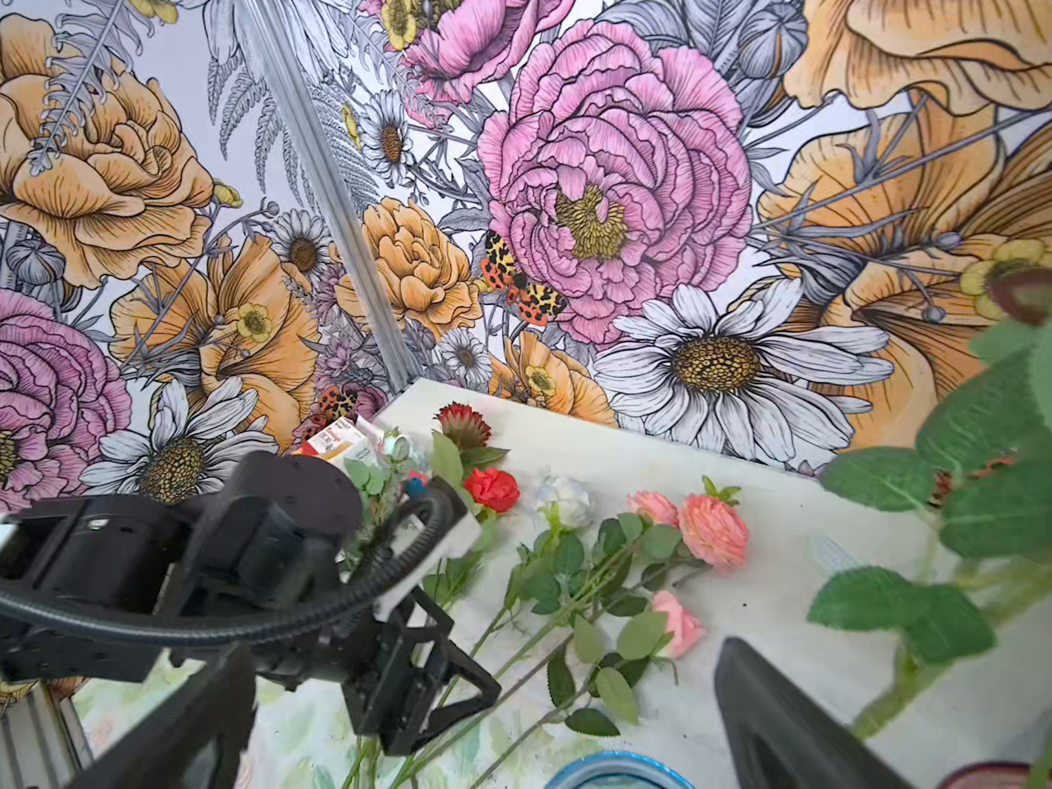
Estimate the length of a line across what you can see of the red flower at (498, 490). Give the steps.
Physical span ≈ 7.1 cm
Edges: (470, 475), (516, 501)
Apparent span = √((516 - 470)² + (501 - 475)²) = 53 px
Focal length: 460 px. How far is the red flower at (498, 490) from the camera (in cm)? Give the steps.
Distance = focal length × physical span / apparent span = 460 × 7.1 / 53 = 61.6 cm
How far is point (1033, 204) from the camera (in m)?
0.36
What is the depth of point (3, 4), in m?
0.48
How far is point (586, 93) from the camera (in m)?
0.50
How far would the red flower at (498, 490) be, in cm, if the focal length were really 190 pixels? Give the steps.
Distance = focal length × physical span / apparent span = 190 × 7.1 / 53 = 25.5 cm
